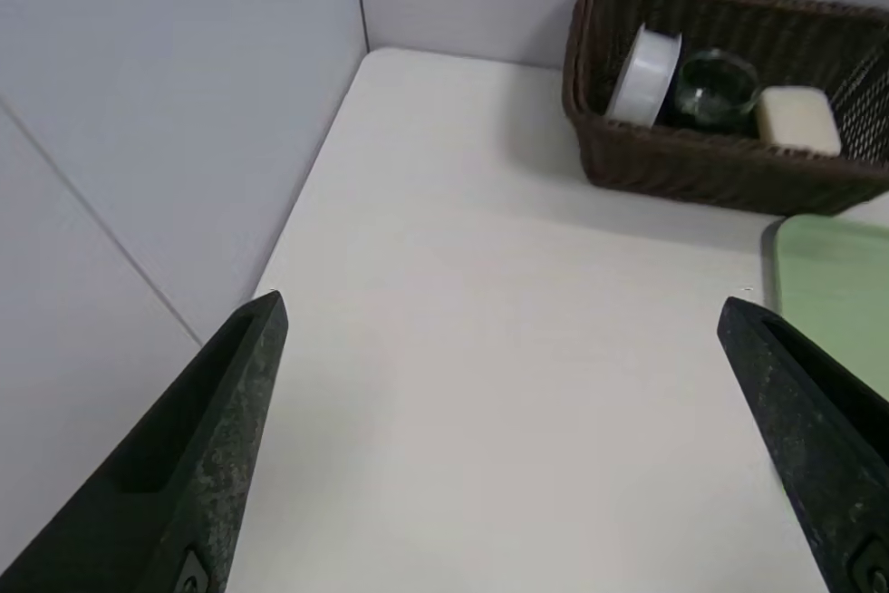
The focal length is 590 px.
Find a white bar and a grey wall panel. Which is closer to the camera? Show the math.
White bar: at (799, 119), depth ~ 52.9 cm
Grey wall panel: at (64, 181), depth ~ 28.2 cm
Depths: 28.2 < 52.9
Closer to the camera: grey wall panel
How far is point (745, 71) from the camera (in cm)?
53.6
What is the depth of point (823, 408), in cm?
8.9
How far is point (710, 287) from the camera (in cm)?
48.5
